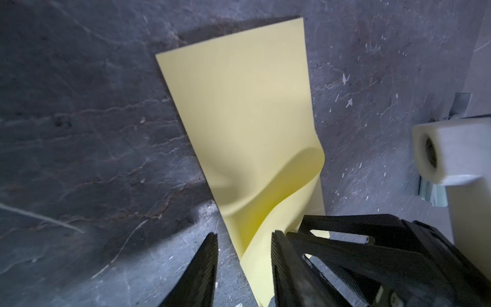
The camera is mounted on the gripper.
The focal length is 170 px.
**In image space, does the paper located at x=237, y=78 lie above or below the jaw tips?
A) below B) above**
B) above

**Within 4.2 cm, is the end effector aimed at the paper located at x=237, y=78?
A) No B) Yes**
A) No

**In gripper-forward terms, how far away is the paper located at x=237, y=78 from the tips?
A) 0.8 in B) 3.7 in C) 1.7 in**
C) 1.7 in

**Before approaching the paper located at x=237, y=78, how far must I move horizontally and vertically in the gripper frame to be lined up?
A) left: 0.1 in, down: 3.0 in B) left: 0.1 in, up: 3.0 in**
B) left: 0.1 in, up: 3.0 in

